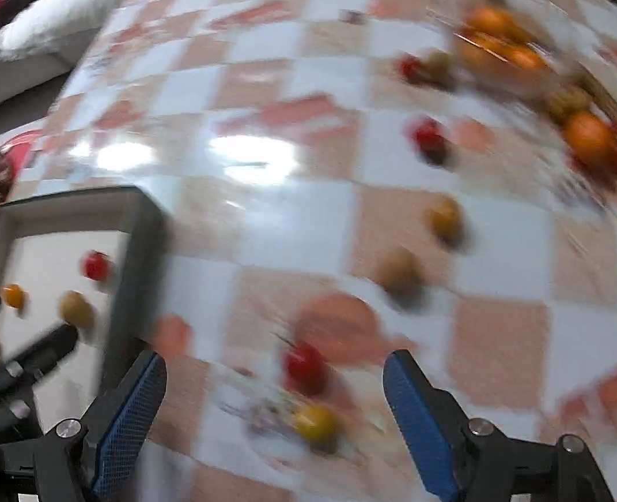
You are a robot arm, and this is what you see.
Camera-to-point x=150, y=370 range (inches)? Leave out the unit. 3.8
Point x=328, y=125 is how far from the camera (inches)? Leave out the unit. 9.7
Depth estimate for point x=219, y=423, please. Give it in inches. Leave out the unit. 7.4
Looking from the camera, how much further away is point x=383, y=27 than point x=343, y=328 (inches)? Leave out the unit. 3.2
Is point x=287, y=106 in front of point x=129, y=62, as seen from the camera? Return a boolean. True
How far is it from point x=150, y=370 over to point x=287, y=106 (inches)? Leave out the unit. 8.8
